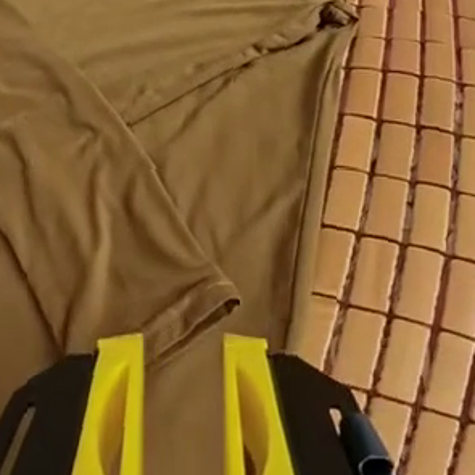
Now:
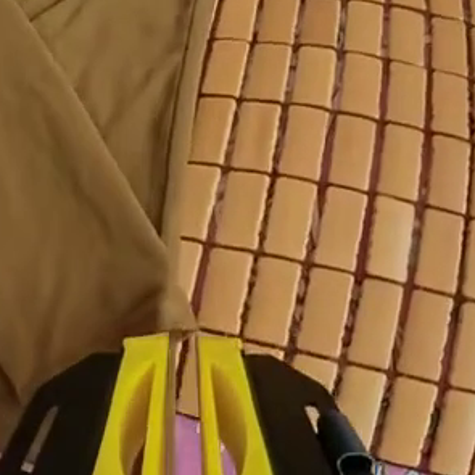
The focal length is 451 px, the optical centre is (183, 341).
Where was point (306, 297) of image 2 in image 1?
[414, 438]
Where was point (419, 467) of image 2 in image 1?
out of view
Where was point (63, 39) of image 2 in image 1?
[178, 144]
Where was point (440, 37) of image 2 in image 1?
out of view
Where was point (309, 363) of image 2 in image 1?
out of view
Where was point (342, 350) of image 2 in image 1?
out of view
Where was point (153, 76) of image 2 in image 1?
[275, 200]
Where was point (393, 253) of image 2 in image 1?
out of view
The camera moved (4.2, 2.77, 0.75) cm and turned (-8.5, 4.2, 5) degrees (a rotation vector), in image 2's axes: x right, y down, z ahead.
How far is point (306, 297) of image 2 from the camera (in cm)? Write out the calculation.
In image 1: (414, 438)
Lens distortion: too large to triangulate
Depth ≈ 20.4 cm
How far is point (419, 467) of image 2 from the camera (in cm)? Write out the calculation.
In image 1: out of view, so can't triangulate
Depth ≈ 19.0 cm
